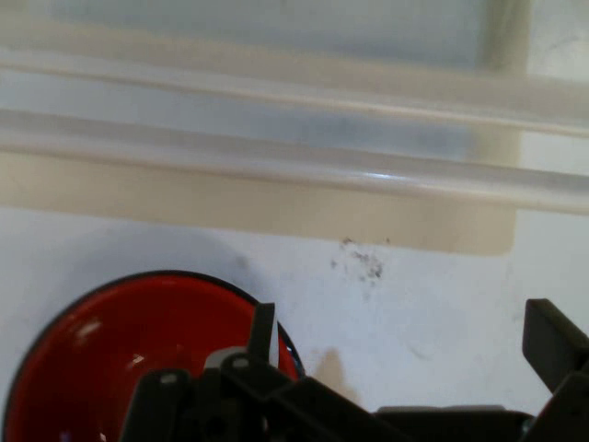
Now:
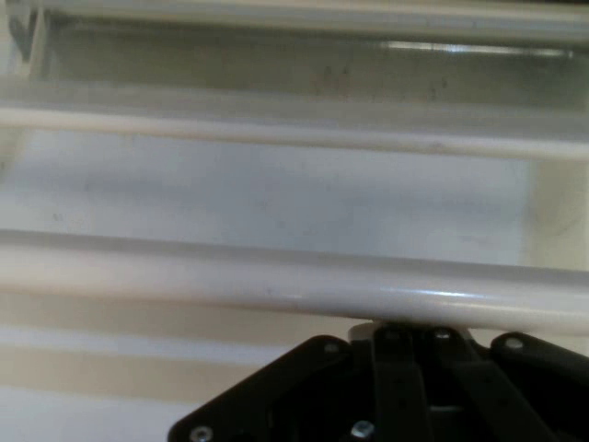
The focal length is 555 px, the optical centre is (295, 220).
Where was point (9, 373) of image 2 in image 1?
[33, 167]
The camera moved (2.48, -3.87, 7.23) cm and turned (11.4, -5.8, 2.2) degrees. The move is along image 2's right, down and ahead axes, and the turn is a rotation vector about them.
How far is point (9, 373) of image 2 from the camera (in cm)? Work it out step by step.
Same point in image 1: (33, 167)
Lens distortion: small
With the camera's turn undone = (33, 167) rotated by (-11.4, 5.8, -2.2) degrees = (99, 286)
Disparity in x = 99 - 9 = 90 px
Pixels from centre = 99 - 295 = -196 px
Depth = (focal length * move right - pixels from centre * move ahead) / disparity = (555 * 2.48 - (-196) * 7.23) / 90 = (1376.4 - (-1417.08)) / 90 = 2793.48 / 90 = 31.0 cm
